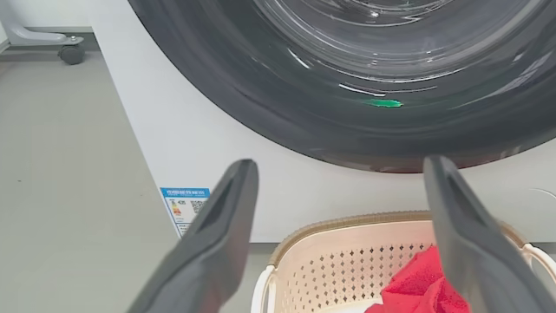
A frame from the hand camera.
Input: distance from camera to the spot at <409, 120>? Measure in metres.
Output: 0.412
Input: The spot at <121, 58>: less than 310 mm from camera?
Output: No
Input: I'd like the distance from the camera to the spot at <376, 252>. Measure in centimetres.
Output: 49.9
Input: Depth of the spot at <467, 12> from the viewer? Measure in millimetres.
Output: 377
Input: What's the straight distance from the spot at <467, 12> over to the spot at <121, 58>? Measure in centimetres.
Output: 36.5
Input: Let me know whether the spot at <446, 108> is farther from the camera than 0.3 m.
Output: Yes
